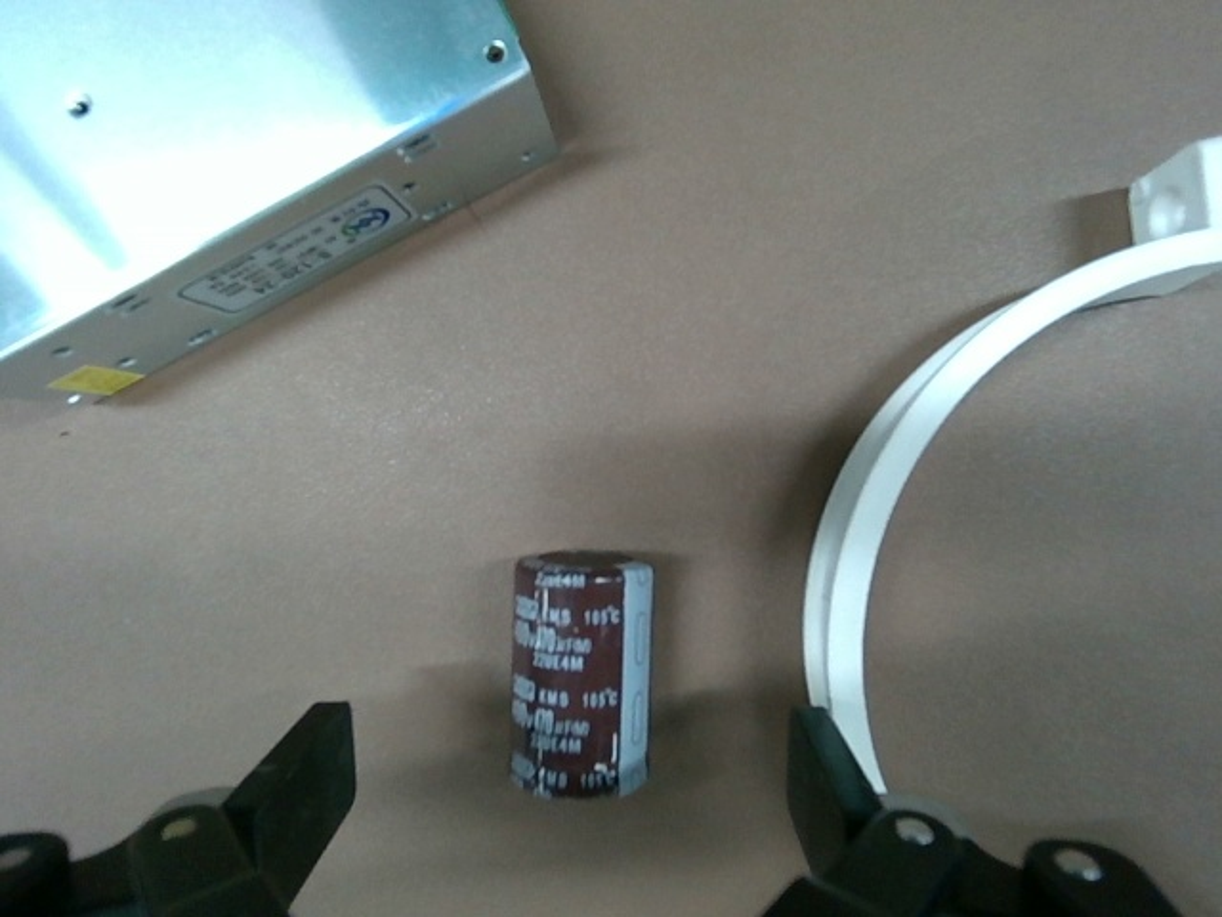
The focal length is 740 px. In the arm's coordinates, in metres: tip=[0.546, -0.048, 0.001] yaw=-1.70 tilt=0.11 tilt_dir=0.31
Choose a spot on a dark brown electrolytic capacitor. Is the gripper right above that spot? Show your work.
Dark brown electrolytic capacitor: at (579, 675)
Spot straight below the gripper: (570, 746)
Offset right in the picture ≈ 0.004 m
Offset up in the picture ≈ 0.021 m
Picture right, in the arm's axes = (cos(yaw), sin(yaw)) = (cos(-1.70), sin(-1.70)) = (-0.129, -0.992)
Picture up, in the arm's axes = (-sin(yaw), cos(yaw)) = (0.992, -0.129)
Move = offset right × picture right + offset up × picture up = 0.004 × (-0.129, -0.992) + 0.021 × (0.992, -0.129) = (0.020, -0.007) m
Goal = tip + move = (0.546, -0.048) + (0.020, -0.007) = (0.566, -0.055) m
Distance to move = √(0.020² + (-0.007)²) = 0.021 m
Lined up (within 0.02 m)? 0.021 ≥ 0.02, so no
